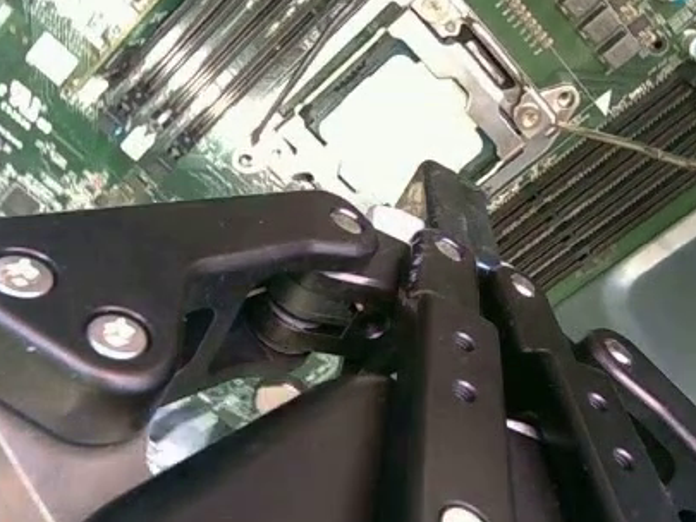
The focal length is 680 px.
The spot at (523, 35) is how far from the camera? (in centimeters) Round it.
Estimated at 21 centimeters.
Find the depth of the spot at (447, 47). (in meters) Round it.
Roughly 0.21 meters.
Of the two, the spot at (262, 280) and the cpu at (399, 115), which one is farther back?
The cpu at (399, 115) is further.
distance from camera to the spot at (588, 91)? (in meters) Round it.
I'd estimate 0.22 meters.
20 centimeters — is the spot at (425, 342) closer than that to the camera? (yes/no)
Yes.
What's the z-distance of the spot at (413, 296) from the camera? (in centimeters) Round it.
It's roughly 10 centimeters from the lens.
